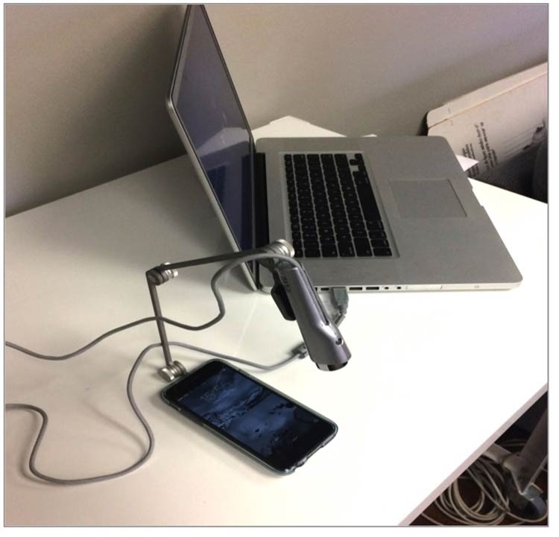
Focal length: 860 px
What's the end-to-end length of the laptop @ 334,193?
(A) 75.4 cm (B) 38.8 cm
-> B
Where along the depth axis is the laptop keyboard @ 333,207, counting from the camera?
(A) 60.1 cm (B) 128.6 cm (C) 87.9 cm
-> C
